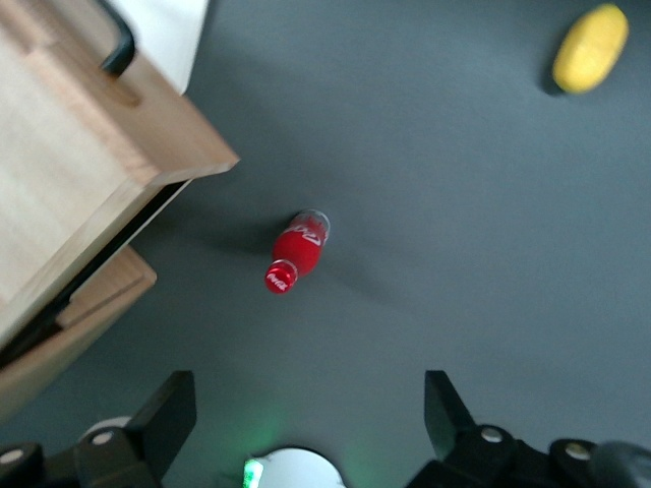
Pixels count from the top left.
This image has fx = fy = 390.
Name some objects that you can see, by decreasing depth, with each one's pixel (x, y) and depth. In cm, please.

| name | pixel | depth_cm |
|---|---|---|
| red coca-cola bottle | [296, 252] | 41.8 |
| yellow mango | [591, 48] | 41.4 |
| wooden drawer cabinet | [83, 148] | 23.3 |

